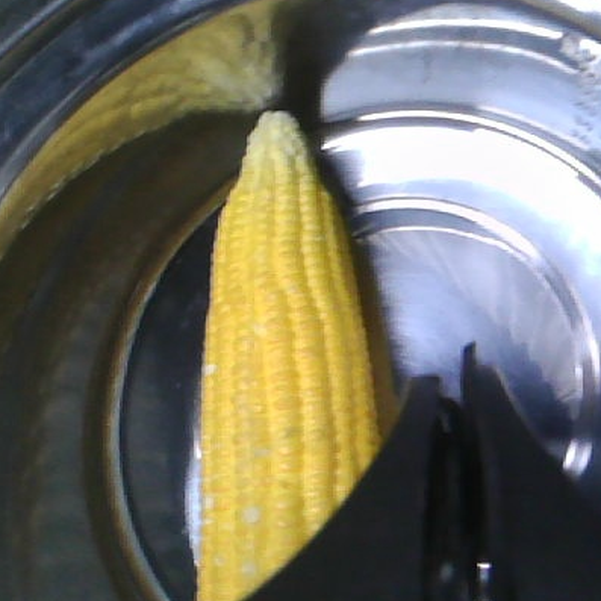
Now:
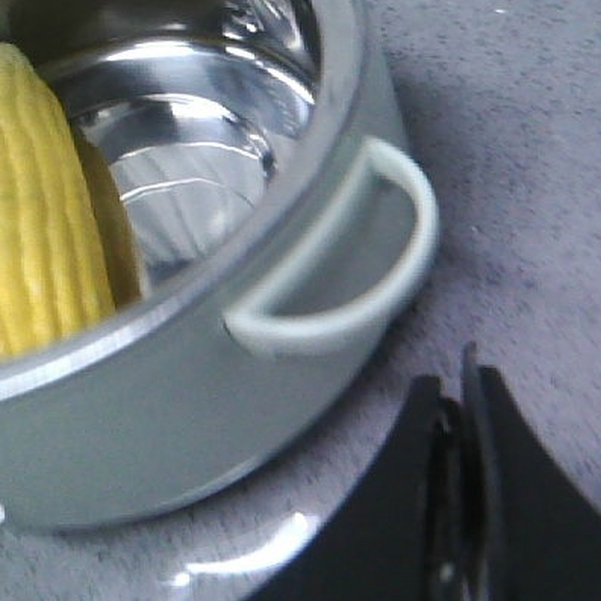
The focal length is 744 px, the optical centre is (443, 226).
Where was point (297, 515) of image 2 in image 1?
out of view
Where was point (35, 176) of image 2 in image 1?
[324, 390]
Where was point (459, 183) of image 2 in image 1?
out of view
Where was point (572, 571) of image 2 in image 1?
on the gripper
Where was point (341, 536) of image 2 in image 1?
on the gripper
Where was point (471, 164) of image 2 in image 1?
out of view
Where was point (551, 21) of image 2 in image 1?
out of view
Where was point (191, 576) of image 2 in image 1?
out of view
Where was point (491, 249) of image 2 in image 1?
out of view
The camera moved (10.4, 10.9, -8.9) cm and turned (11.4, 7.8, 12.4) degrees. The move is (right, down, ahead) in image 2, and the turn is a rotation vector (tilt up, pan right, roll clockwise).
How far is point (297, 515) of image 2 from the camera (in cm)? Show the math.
In image 1: out of view, so can't triangulate
Depth ~ 28.8 cm
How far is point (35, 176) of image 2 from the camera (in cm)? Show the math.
In image 1: (324, 390)
Lens distortion: small
Corrected for the turn = (324, 390) rotated by (-11.4, -7.8, -12.4) degrees = (265, 598)
Parallax in y = 598 - 176 = 422 px
Pixels from centre = 598 - 226 = 372 px
Depth = (focal length * move down - pixels from centre * move ahead) / parallax = (744 * 10.9 - 372 * (-8.9)) / 422 = (8109.6 - (-3310.8)) / 422 = 11420.4 / 422 = 27.1 cm
